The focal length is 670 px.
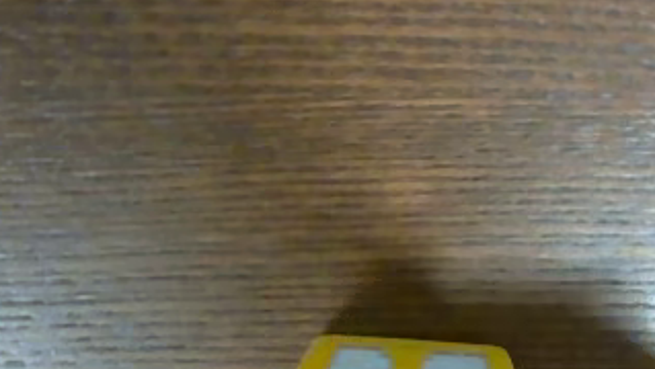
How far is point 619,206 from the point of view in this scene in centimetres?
9.8

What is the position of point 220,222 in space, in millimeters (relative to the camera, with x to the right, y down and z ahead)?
(-16, 6, 102)

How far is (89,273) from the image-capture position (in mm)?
105

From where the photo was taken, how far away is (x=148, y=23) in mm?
96

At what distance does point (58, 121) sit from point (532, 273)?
7.4cm

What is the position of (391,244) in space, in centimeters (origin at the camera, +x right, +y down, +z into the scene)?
(1.0, 0.9, 10.1)

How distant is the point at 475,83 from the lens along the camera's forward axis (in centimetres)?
9.5

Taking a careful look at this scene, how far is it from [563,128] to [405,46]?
1.02 inches

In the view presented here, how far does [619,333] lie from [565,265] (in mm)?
16

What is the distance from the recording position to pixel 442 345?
0.098 metres

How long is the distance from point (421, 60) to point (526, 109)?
1.7 centimetres

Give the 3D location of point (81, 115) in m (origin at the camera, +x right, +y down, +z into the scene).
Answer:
(-0.035, -0.009, 0.099)

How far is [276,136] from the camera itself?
3.87 inches

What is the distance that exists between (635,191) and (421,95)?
36 mm

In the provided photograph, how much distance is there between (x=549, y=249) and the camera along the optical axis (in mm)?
100

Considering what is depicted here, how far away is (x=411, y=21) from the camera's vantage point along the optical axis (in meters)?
0.094

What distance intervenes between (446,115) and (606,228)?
1.20 inches

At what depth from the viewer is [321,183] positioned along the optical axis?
0.327ft
